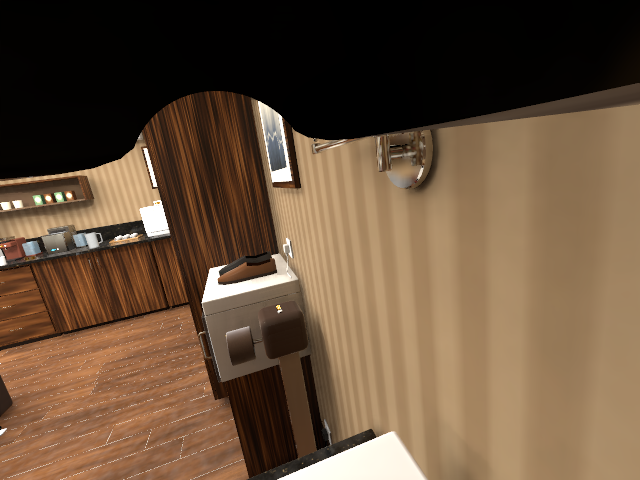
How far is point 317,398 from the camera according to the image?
1.51 metres

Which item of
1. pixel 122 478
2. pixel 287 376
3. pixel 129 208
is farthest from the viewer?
pixel 129 208

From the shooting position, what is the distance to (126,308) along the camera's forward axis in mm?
3291

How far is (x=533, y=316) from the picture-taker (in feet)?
0.76

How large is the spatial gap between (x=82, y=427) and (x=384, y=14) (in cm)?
264.9

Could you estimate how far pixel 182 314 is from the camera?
3297 millimetres

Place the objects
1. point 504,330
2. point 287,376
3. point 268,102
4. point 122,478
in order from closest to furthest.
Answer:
point 268,102 < point 504,330 < point 287,376 < point 122,478

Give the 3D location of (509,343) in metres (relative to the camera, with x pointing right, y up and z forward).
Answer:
(0.171, -0.093, 0.260)

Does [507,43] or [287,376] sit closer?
[507,43]

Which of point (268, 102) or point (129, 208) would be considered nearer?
point (268, 102)

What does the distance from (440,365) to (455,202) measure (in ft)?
0.71

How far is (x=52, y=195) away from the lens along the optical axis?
3287 millimetres

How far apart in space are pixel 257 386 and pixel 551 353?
4.171ft

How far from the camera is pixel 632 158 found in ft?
0.51

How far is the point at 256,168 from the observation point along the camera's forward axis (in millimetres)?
1630

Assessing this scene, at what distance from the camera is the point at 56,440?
1.76 m

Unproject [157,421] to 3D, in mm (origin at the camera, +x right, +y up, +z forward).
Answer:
(-1008, -1126, 1788)

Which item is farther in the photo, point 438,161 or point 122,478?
point 122,478

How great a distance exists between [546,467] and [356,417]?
0.66 meters

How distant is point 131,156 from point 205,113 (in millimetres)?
2687

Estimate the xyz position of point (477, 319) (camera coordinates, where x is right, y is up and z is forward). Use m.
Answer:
(0.159, -0.080, 0.292)

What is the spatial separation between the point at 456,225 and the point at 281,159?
801mm

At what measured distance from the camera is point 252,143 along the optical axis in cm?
160.0
